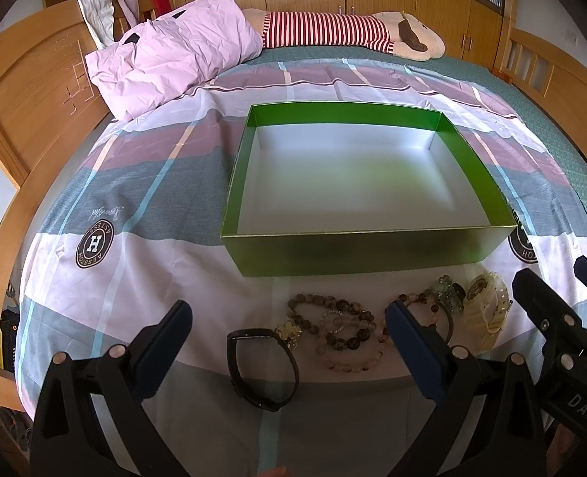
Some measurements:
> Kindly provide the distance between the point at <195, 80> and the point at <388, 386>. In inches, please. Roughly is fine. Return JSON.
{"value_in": 28}
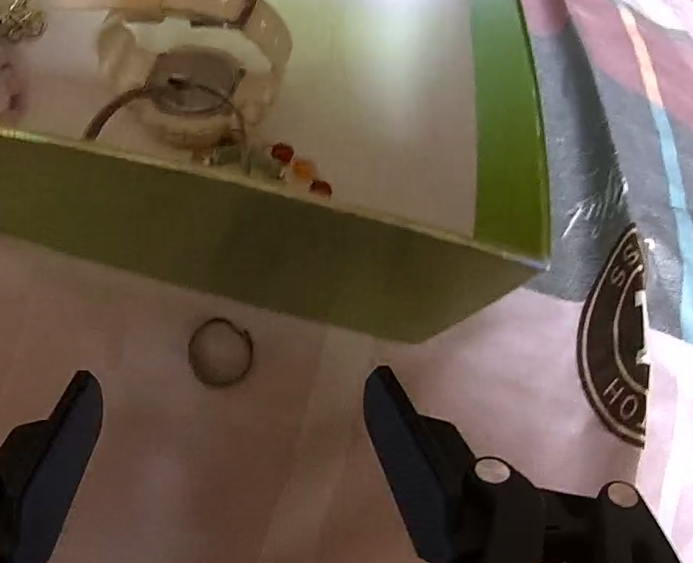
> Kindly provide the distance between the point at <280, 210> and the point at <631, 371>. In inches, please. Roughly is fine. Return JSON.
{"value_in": 6}
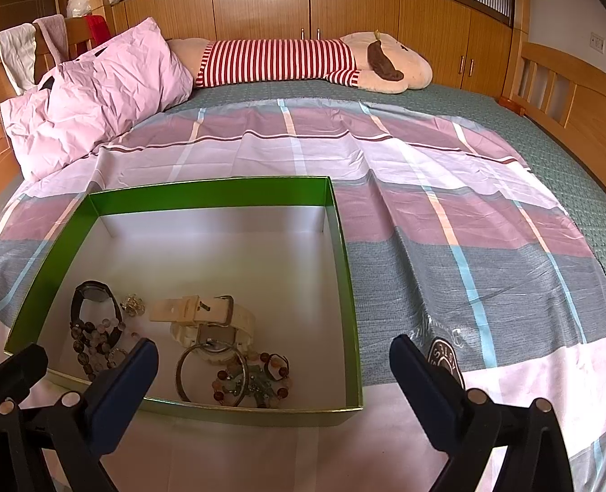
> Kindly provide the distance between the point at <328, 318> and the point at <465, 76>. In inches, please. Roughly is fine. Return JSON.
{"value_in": 57}
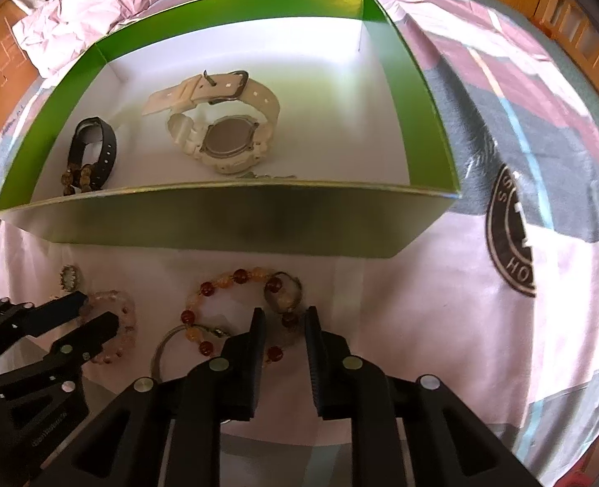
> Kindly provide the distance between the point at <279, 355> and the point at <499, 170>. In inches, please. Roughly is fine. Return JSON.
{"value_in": 7}
